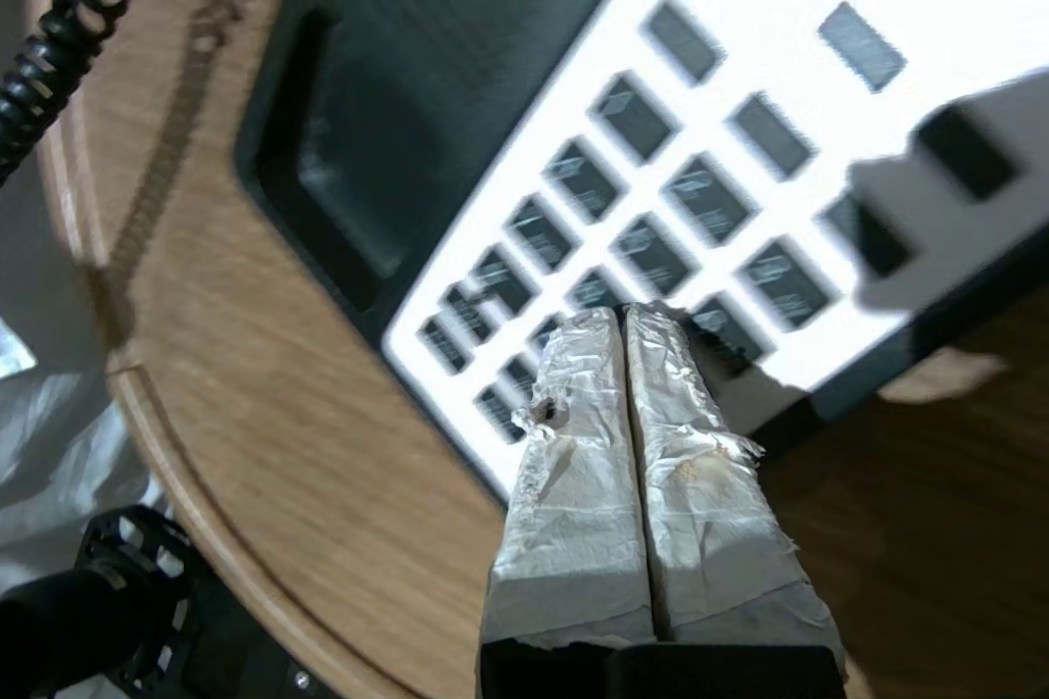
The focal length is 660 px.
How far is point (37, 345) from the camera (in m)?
0.51
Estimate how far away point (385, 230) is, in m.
0.16
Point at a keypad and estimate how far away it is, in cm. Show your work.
Location: (703, 205)
Opposite edges: (683, 171), (734, 229)
Span in the image = sqrt((734 - 683)^2 + (229 - 171)^2) = 77 px
Real span: about 1.3 cm
Depth = focal length * real span / span in the image = 660 * 1.3 / 77 = 11.1 cm
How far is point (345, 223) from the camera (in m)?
0.17
